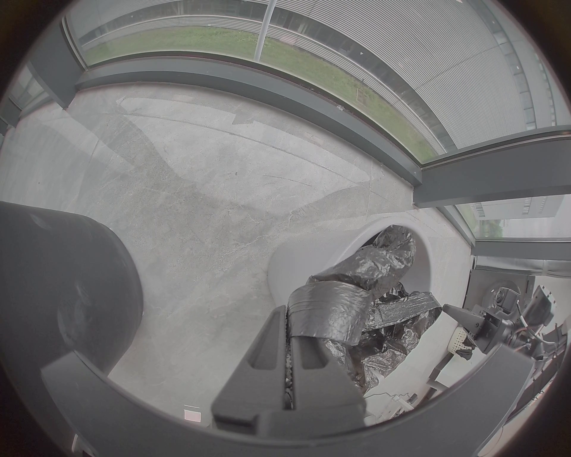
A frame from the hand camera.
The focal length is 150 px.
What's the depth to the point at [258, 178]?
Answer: Roughly 0.333 meters
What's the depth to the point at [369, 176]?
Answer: Roughly 0.438 meters
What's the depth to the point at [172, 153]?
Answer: Roughly 0.273 meters
